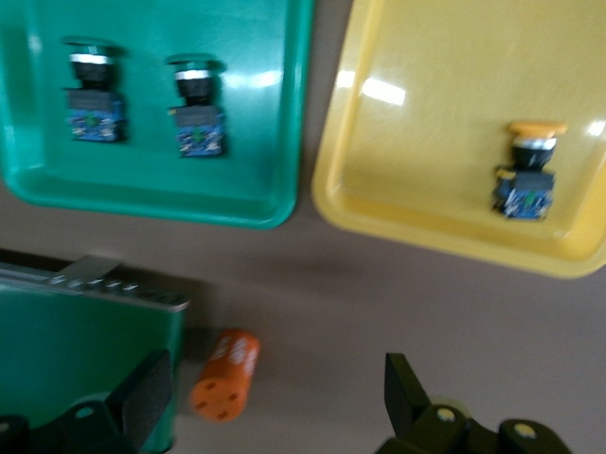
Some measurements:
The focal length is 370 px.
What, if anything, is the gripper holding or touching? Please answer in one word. Nothing.
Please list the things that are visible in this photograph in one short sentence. A green tray, a yellow tray, three push-button components, an orange cylinder, a green object with a metal edge and black gripper fingers are visible.
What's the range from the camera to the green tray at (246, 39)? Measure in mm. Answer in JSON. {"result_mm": 296}
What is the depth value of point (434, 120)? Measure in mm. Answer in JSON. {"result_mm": 309}
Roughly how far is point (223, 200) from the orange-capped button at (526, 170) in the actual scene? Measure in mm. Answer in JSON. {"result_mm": 257}
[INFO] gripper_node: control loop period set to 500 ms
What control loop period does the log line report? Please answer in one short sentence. The reported control loop period is 500 ms.
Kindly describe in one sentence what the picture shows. The picture shows a grey surface with a green tray containing two green-capped components, a yellow tray containing one orange-capped component, and an orange cylinder lying near a green object, with black gripper fingers at the lower edge.
